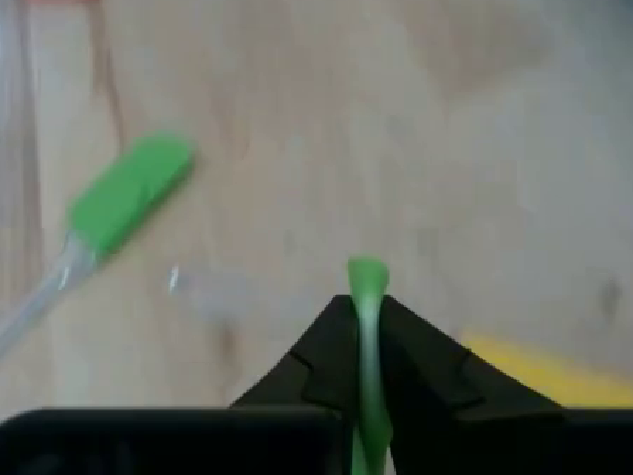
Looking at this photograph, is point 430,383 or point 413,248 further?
point 413,248

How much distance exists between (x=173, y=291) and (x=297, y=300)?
0.177 feet

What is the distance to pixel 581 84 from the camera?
181mm

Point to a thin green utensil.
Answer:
(366, 332)

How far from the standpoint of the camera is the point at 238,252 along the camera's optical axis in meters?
0.188

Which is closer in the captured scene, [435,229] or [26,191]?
[435,229]

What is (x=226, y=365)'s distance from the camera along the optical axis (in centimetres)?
17.1

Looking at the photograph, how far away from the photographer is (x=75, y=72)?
253 millimetres

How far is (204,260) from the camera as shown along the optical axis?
7.50 inches

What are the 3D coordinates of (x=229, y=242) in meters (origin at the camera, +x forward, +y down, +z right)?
(0.191, 0.002, -0.036)

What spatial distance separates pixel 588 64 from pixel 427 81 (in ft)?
0.210

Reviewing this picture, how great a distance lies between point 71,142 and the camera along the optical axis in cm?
23.4

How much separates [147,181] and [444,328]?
0.144m

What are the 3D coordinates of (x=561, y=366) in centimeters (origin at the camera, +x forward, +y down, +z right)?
(14.2, 4.1, 7.7)

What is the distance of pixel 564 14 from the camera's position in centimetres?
19.6

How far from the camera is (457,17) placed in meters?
0.209

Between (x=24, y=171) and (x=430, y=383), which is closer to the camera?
(x=430, y=383)

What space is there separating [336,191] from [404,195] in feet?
0.091
